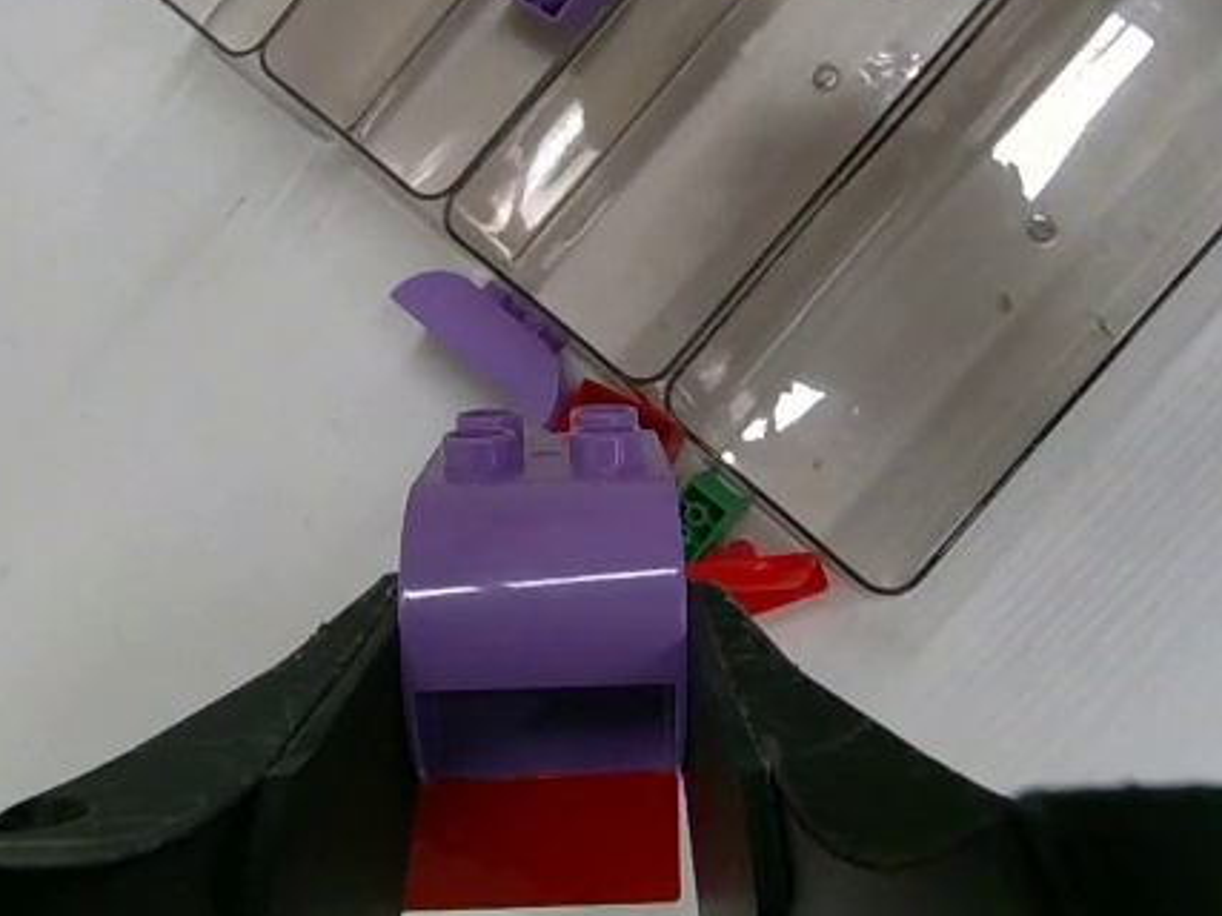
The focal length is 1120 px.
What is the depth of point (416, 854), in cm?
13.9
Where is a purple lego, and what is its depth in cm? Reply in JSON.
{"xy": [542, 556], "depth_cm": 12.6}
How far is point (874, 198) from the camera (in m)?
0.336
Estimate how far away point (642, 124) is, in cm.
35.6
